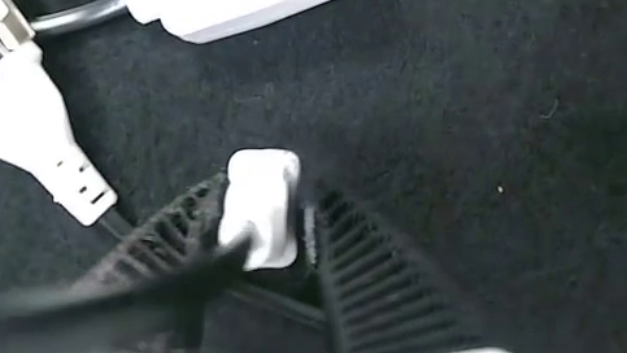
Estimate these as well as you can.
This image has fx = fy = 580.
Guess how far the white plug located at (262, 203) is from the lens. In m, please. Round it.
Answer:
Along the camera's viewing axis, the white plug located at (262, 203) is 0.12 meters out.
